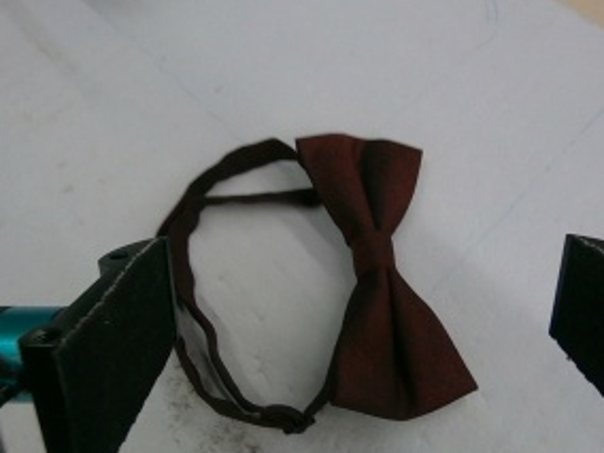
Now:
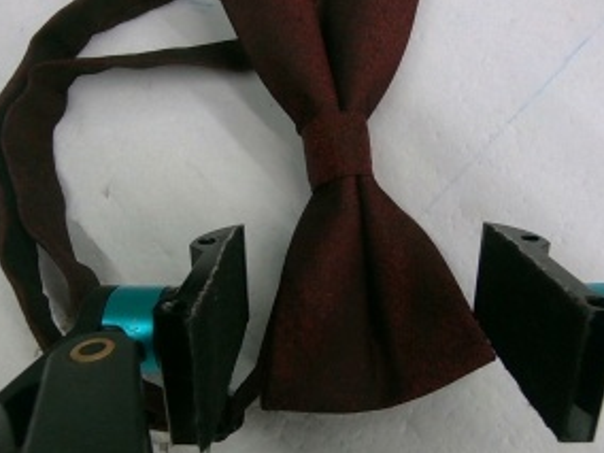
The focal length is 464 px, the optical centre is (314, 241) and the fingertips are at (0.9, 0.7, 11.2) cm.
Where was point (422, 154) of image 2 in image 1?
[425, 260]
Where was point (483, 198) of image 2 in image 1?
[465, 289]
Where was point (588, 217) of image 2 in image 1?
[532, 303]
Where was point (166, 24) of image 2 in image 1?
[263, 177]
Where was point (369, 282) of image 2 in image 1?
[396, 332]
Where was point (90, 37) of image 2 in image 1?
[215, 182]
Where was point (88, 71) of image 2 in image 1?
[213, 203]
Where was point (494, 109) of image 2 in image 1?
[469, 234]
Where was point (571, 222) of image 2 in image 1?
[521, 306]
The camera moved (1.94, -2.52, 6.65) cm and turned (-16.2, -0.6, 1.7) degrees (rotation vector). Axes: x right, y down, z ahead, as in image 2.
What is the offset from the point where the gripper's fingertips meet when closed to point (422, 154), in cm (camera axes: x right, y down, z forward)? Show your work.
Same point in image 1: (425, 260)
Lens distortion: small
Without the rotation = (425, 260) rotated by (16.2, 0.6, -1.7) degrees = (432, 123)
Shift in y = 123 - 154 = -31 px
Pixels from centre = 123 - 241 = -118 px
Depth = (focal length * move down - pixels from centre * move ahead) / shift = (464 * (-2.52) - (-118) * 6.65) / (-31) = (-1169.28 - (-784.7)) / (-31) = -384.58 / (-31) = 12.4 cm
Right of the camera = (x - centre x) * depth / focal length = (422 - 314) * 12.4 / 464 = 2.9 cm
Down from the camera = (y - centre y) * depth / focal length = (154 - 241) * 12.4 / 464 = -2.3 cm
From the fingertips = (right, down, depth) - fingertips = (2.9, -2.3, 12.4) - (0.9, 0.7, 11.2) = (2.0, -3.0, 1.2) cm
Is that point where the fingertips would close? no
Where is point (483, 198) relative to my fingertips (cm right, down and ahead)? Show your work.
Same point in image 1: (465, 289)
Lens distortion: small
Without the rotation = (465, 289) rotated by (16.2, 0.6, -1.7) degrees = (472, 152)
Shift in y = 152 - 198 = -46 px
Pixels from centre = 152 - 241 = -89 px
Depth = (focal length * move down - pixels from centre * move ahead) / shift = (464 * (-2.52) - (-89) * 6.65) / (-46) = (-1169.28 - (-591.85)) / (-46) = -577.43 / (-46) = 12.6 cm
Right of the camera = (x - centre x) * depth / focal length = (483 - 314) * 12.6 / 464 = 4.6 cm
Down from the camera = (y - centre y) * depth / focal length = (198 - 241) * 12.6 / 464 = -1.2 cm
From the fingertips = (right, down, depth) - fingertips = (4.6, -1.2, 12.6) - (0.9, 0.7, 11.2) = (3.7, -1.9, 1.4) cm
Is that point where the fingertips would close? no
